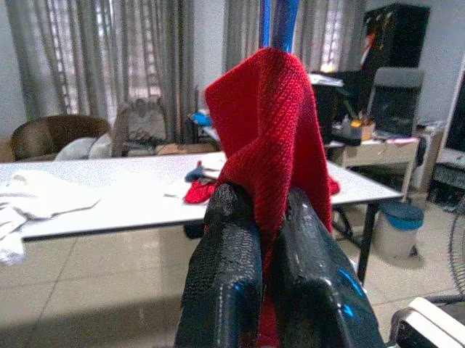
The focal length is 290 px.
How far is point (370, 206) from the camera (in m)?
1.035
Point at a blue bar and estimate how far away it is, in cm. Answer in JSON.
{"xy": [285, 32], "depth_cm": 7.0}
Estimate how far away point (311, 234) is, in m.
0.062
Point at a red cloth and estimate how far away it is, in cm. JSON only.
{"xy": [262, 106], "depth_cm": 6.8}
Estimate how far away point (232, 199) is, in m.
0.070
